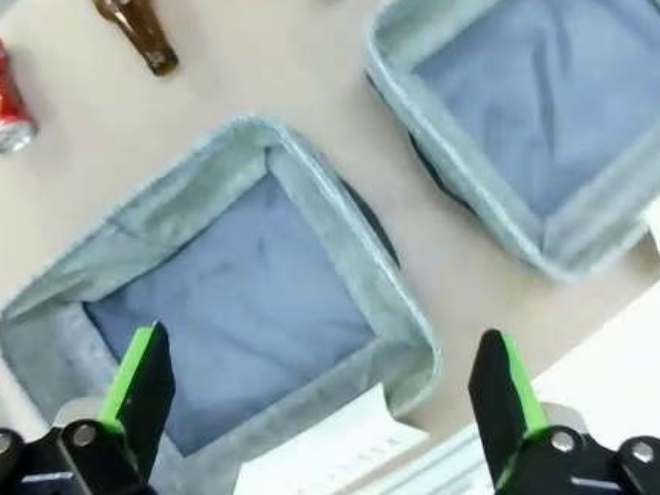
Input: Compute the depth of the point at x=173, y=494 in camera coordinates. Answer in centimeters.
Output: 43.1 cm
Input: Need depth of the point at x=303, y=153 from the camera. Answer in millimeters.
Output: 341 mm
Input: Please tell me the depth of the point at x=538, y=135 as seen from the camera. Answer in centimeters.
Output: 40.5 cm
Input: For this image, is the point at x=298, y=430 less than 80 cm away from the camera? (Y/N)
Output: Y
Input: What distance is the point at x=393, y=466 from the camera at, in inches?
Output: 17.6 in
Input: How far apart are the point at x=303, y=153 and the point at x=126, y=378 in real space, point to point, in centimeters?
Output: 24.4 cm
